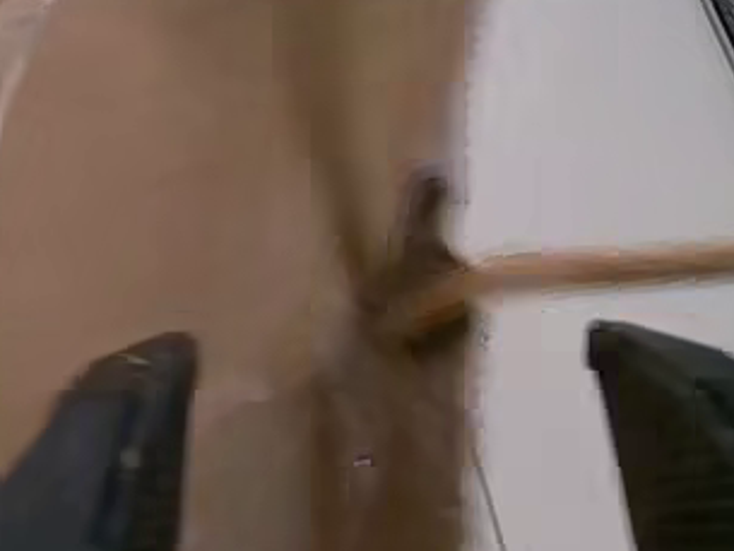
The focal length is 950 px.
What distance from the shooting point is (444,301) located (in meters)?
0.099

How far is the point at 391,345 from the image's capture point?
99mm

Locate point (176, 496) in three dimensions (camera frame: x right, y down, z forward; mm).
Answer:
(-17, 20, 86)

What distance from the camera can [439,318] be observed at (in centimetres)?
9.9

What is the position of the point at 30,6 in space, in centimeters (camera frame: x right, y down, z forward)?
(-6.3, -5.1, 17.4)

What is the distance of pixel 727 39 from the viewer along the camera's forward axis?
436 mm

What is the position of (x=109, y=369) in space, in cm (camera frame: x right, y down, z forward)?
(-2.3, 0.9, 8.5)

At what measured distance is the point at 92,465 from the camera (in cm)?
7.0

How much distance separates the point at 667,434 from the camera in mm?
85

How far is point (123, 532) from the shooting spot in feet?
0.220

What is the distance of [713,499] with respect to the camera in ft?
0.251

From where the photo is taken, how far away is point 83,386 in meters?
0.083
